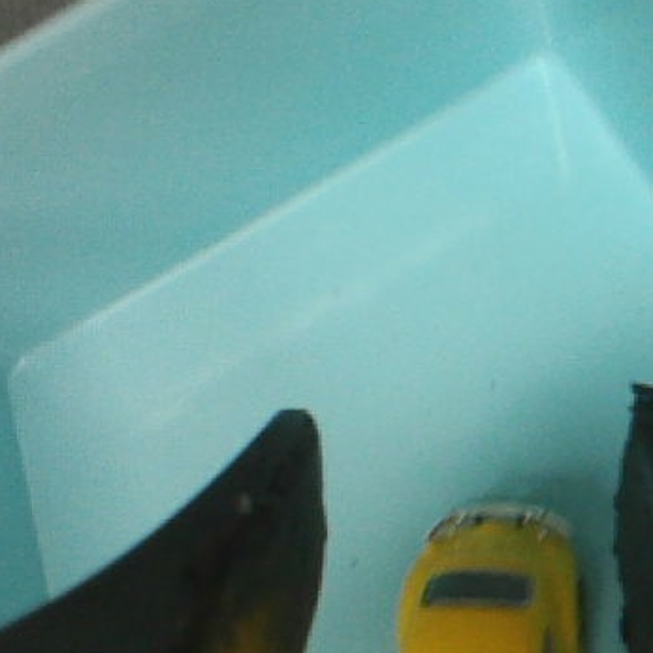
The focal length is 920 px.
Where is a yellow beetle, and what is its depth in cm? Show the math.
Position in the image: (492, 610)
Edges: (399, 621), (580, 621)
Span in pixels = 580 - 399 = 181 px
True span ~ 4.4 cm
Distance = focal length * true span / span in pixels = 920 * 4.4 / 181 = 22.4 cm
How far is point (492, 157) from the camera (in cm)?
30.2
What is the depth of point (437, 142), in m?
0.308
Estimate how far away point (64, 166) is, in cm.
26.5
